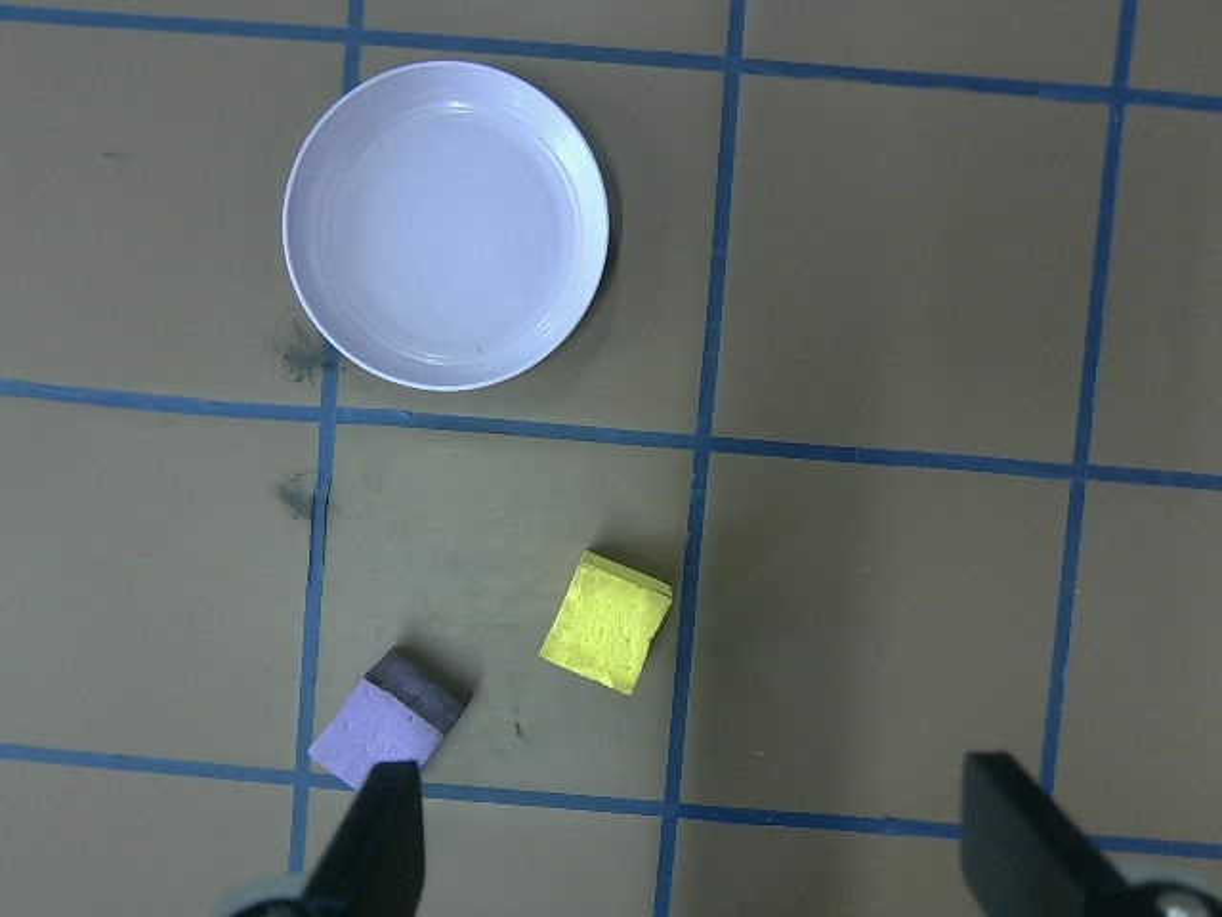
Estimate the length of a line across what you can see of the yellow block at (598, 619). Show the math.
Real size ≈ 5.7 cm
Opposite edges: (561, 603), (652, 642)
Size in the image = sqrt((652 - 561)^2 + (642 - 603)^2) = 99 px
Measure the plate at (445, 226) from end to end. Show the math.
Real size ≈ 20.0 cm
Opposite edges: (281, 226), (610, 226)
Size in the image = 610 - 281 = 329 px
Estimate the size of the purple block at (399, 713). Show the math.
Real size ≈ 9.0 cm
Opposite edges: (347, 783), (437, 664)
Size in the image = sqrt((437 - 347)^2 + (783 - 664)^2) = 149 px
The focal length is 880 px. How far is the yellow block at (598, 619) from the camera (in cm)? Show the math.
Distance = focal length * real size / size in the image = 880 * 5.7 / 99 = 50.7 cm
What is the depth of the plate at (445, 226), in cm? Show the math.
Distance = focal length * real size / size in the image = 880 * 20.0 / 329 = 53.5 cm
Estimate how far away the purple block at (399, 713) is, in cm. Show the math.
Distance = focal length * real size / size in the image = 880 * 9.0 / 149 = 53.2 cm
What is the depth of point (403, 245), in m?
0.56
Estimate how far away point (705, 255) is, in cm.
56.0
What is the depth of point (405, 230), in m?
0.56
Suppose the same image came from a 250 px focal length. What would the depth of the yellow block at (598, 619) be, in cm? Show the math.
Distance = focal length * real size / size in the image = 250 * 5.7 / 99 = 14.4 cm
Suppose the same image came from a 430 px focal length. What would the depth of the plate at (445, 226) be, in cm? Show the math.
Distance = focal length * real size / size in the image = 430 * 20.0 / 329 = 26.1 cm
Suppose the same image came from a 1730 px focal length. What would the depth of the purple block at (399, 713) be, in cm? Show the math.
Distance = focal length * real size / size in the image = 1730 * 9.0 / 149 = 104.5 cm
